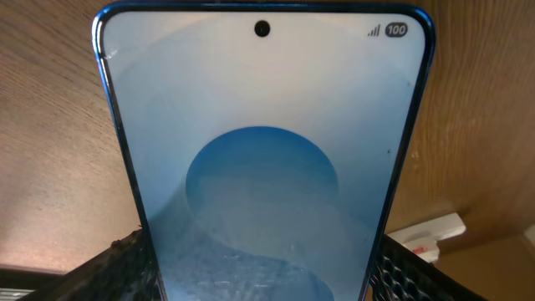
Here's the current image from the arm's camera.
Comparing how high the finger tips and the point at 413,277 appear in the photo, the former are higher.
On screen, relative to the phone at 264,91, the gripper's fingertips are lower.
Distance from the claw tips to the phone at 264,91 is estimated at 5.6 cm.
